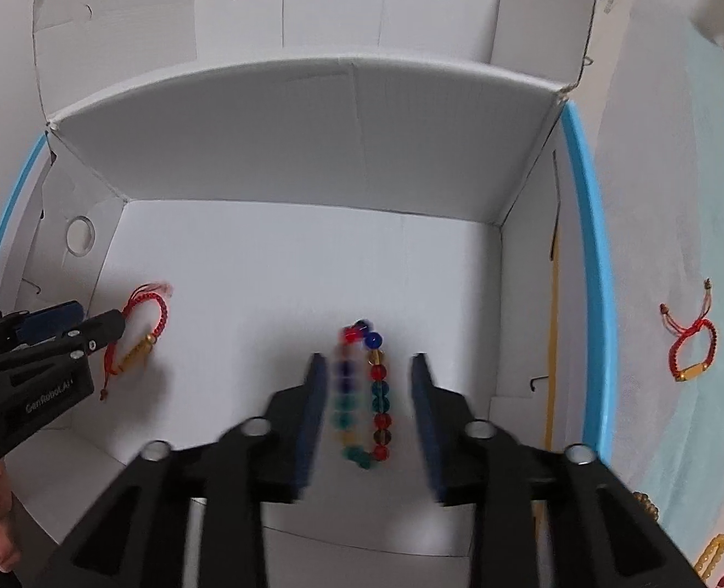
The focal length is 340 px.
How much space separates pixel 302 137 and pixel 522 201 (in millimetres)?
127

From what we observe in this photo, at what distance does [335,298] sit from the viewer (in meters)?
0.211

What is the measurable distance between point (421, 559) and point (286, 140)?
261 millimetres

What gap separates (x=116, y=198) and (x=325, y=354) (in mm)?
243

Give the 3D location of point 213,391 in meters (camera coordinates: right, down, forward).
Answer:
(-0.097, 0.064, 0.200)

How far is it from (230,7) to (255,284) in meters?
0.328

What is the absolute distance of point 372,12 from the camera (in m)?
0.256

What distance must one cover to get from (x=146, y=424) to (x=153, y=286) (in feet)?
0.347

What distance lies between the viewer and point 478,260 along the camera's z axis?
21.0 centimetres

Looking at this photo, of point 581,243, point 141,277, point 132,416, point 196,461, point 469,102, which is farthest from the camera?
point 141,277

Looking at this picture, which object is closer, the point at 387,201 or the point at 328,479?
the point at 328,479

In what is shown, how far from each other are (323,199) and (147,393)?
0.190 m

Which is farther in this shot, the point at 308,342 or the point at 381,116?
the point at 308,342

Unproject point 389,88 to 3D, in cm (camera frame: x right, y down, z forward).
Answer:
(1.1, -8.9, 12.7)

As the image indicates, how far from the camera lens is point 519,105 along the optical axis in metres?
0.119

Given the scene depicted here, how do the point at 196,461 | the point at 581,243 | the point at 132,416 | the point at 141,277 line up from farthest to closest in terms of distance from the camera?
the point at 141,277 > the point at 132,416 > the point at 581,243 > the point at 196,461

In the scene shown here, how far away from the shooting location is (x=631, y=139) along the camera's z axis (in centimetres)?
24.4

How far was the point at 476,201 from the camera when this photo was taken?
0.196 m

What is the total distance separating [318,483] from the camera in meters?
0.178

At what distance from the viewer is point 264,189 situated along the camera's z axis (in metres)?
0.220

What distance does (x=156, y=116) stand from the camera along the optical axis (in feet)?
0.500

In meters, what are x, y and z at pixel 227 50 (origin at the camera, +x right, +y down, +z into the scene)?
(-0.160, -0.280, 0.295)
